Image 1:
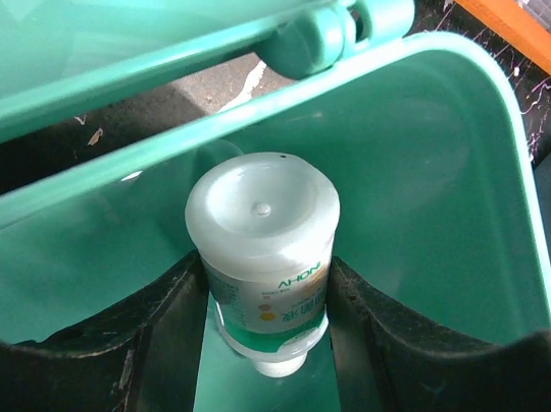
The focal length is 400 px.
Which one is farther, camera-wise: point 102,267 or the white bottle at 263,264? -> Point 102,267
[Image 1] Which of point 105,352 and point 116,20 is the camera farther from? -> Point 116,20
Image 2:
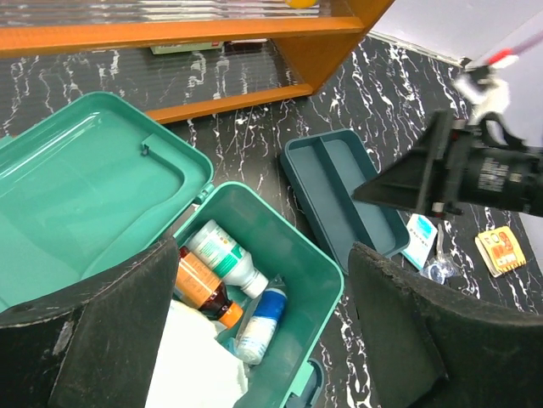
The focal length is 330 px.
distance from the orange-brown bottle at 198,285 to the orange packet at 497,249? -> About 588 millimeters
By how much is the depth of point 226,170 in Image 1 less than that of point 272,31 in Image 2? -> 239 millimeters
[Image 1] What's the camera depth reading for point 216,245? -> About 107 millimeters
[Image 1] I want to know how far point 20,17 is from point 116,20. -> About 31 millimeters
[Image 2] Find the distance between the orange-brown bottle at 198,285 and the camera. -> About 343 millimeters
